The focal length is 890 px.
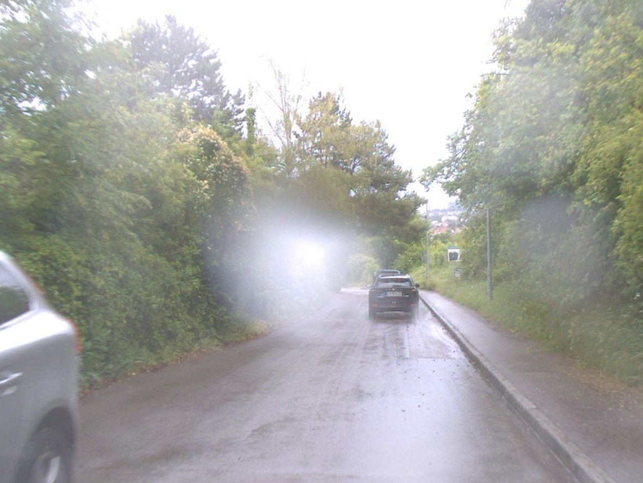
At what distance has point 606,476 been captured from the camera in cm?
623

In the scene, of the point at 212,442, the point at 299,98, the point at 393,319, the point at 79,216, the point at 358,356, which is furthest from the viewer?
the point at 299,98

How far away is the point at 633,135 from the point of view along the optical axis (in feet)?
33.6

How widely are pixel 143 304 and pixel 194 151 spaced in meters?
2.82

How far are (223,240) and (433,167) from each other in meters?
7.01

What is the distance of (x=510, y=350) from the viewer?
51.4ft

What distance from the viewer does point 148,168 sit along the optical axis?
1506cm

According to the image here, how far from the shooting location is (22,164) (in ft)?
37.0

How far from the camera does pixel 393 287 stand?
2974 cm

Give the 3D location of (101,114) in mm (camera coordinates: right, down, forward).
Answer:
(-2968, -1635, 12484)

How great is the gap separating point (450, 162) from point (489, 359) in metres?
10.3

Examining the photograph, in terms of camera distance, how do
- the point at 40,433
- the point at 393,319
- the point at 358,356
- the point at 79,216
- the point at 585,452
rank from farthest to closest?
the point at 393,319 → the point at 358,356 → the point at 79,216 → the point at 585,452 → the point at 40,433

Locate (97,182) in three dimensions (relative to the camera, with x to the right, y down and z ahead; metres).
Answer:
(-2.83, -0.72, 11.69)

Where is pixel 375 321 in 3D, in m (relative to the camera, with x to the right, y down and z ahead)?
(1.83, 2.57, 29.64)

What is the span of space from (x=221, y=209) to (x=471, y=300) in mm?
16810

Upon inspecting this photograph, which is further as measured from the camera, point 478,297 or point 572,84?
point 478,297

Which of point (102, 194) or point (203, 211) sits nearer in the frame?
point (102, 194)

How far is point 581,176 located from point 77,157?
594 centimetres

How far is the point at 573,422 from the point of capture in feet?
27.9

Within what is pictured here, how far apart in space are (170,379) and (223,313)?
18.5ft

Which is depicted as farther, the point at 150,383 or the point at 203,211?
the point at 203,211

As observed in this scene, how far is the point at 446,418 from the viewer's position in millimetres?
9817

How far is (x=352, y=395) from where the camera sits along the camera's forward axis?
37.2ft
